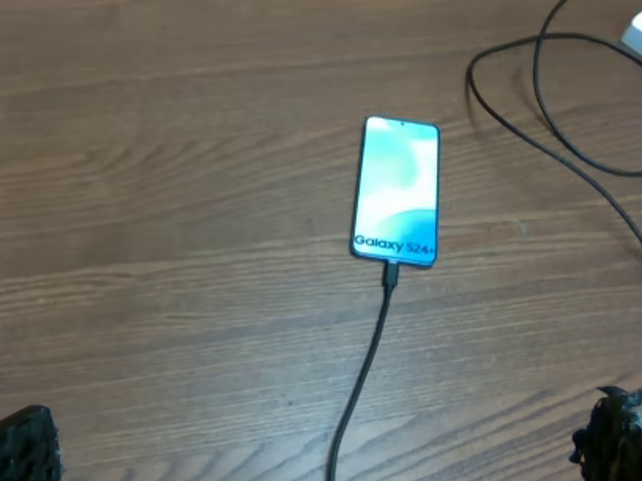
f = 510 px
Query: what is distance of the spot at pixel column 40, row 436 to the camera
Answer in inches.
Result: 3.3 in from the camera.
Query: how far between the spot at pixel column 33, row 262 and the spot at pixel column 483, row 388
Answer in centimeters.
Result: ~38.0 cm
